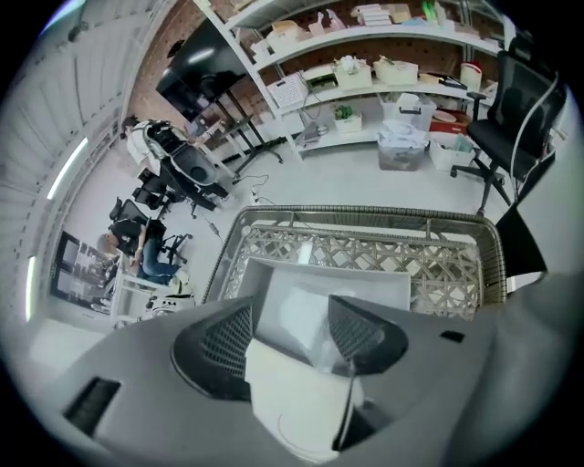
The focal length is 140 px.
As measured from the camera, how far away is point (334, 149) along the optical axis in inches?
52.91

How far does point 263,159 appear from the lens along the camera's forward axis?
185.8 centimetres

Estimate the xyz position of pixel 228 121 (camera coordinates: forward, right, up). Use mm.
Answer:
(1384, -791, 1400)

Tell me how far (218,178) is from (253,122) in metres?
1.151

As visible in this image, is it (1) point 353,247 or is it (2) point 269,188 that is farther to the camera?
(2) point 269,188

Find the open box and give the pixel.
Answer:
(384, 281)

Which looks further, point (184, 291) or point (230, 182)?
point (230, 182)

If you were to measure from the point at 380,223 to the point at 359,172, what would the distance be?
1.065 meters

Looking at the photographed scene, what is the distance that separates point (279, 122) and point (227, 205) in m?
1.165

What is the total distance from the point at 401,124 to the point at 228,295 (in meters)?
1.501

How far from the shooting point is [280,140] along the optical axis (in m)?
1.842

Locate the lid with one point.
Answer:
(301, 401)

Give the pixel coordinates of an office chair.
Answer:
(520, 119)

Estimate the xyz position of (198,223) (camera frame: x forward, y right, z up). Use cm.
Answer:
(187.8, -141.5, 13.4)

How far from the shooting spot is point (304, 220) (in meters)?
0.333

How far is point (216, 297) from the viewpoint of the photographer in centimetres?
31.9

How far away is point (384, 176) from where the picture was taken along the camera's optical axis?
96.4cm

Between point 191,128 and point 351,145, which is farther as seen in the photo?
point 191,128

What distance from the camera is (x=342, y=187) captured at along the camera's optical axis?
109.5cm

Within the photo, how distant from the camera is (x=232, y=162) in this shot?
2.342m
